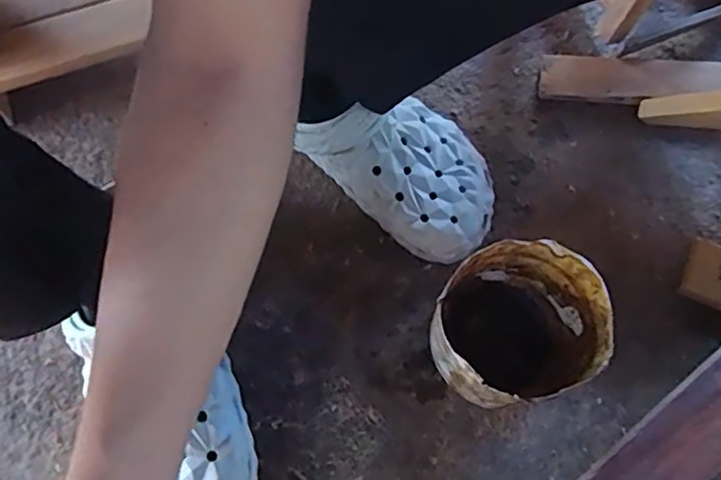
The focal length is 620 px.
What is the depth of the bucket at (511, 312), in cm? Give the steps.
Edge pixels: (429, 328), (614, 328)
Physical span ≈ 14.7 cm
Span in the image = 614 − 429 = 185 px
Distance = focal length × physical span ÷ span in the image = 620 × 14.7 ÷ 185 = 49.3 cm
